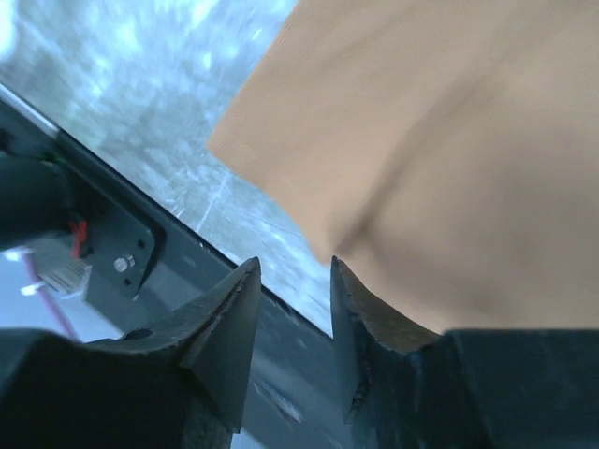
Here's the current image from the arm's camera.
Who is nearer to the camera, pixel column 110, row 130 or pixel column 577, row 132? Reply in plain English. Between pixel column 110, row 130 and pixel column 577, row 132, the one closer to the camera is pixel column 577, row 132.
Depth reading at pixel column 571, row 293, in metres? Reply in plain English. Pixel column 571, row 293 lies at roughly 0.172 m from the camera.
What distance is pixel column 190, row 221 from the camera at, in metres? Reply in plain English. Pixel column 190, row 221 appears at a camera distance of 0.250 m.
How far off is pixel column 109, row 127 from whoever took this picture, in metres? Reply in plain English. Pixel column 109, row 127 is at a depth of 0.253 m.
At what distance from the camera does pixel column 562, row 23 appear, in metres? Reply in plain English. From where the picture was taken, pixel column 562, row 23 is about 0.144 m away.
